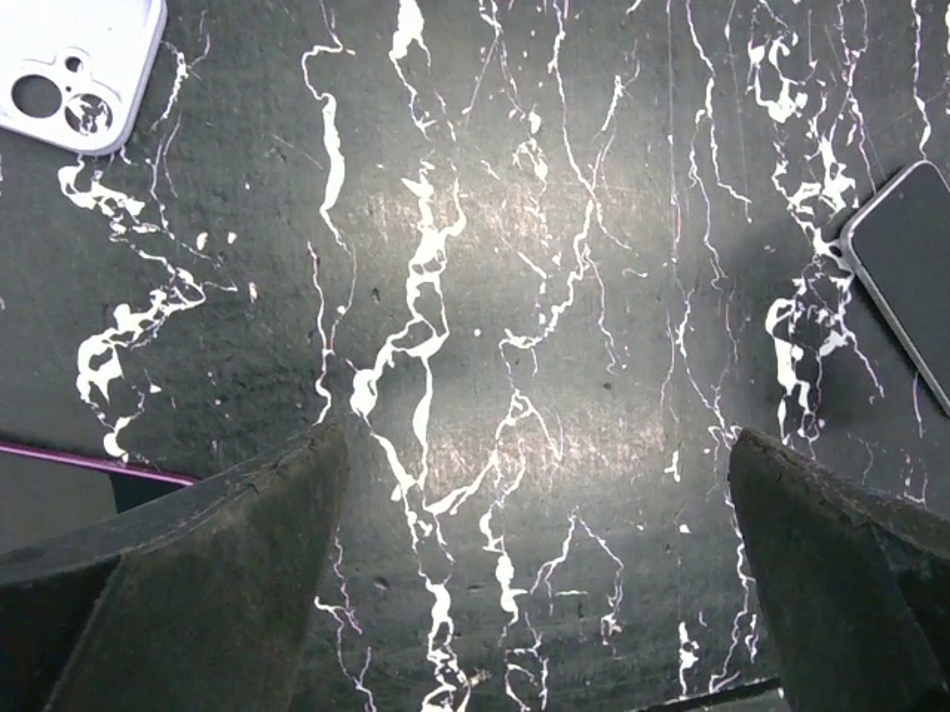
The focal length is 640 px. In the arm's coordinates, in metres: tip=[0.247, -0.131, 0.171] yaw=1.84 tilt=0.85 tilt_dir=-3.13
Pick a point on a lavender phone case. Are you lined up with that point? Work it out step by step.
Lavender phone case: at (40, 61)
Where the gripper would land if lowered straight down: (447, 378)
Gap right in the image ≈ -0.154 m
Gap up in the image ≈ 0.125 m
Image right, in the arm's axes = (cos(yaw), sin(yaw)) = (cos(1.84), sin(1.84)) = (-0.266, 0.964)
Image up, in the arm's axes = (-sin(yaw), cos(yaw)) = (-0.964, -0.266)
Move = gap right * image right + gap up * image up = -0.154 * (-0.266, 0.964) + 0.125 * (-0.964, -0.266) = (-0.080, -0.182) m
Target = tip + move = (0.247, -0.131) + (-0.080, -0.182) = (0.167, -0.313) m
Length of the move = sqrt((-0.080)^2 + (-0.182)^2) = 0.199 m
Lined up (within 0.02 m)? 0.199 >= 0.02, so no
